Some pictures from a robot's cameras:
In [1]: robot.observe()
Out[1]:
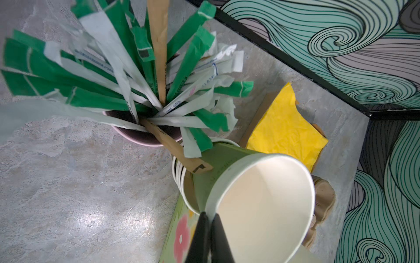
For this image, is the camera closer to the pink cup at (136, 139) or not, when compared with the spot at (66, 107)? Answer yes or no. no
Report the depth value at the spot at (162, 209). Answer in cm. 32.4
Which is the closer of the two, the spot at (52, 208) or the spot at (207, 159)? spot at (207, 159)
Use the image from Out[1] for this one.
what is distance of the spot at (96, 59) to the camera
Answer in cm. 10.4
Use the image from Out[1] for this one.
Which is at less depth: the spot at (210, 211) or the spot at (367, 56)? spot at (210, 211)
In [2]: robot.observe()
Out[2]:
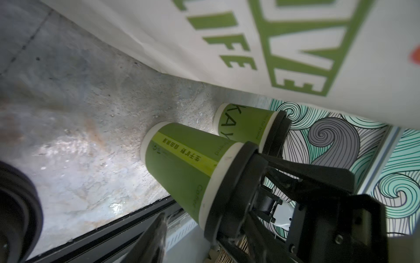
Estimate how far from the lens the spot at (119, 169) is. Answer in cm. 15.2
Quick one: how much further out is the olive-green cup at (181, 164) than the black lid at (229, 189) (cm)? 2.3
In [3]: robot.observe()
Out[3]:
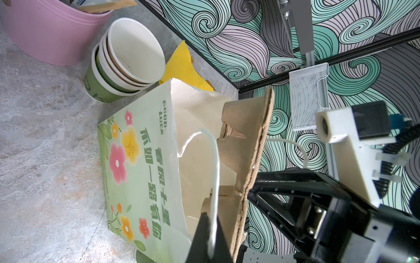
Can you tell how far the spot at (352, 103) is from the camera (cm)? 64.7
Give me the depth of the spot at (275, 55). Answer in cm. 70.3
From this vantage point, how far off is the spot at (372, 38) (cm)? 58.5
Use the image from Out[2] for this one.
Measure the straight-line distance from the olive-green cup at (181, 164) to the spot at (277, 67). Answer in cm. 9.7
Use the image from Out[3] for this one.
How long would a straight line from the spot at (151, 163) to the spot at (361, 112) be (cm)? 21.7
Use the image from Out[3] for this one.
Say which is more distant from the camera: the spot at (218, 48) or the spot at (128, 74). spot at (218, 48)
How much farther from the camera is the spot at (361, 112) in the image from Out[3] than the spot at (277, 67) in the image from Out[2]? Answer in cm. 7.2
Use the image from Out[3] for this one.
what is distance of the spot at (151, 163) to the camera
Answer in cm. 17.1
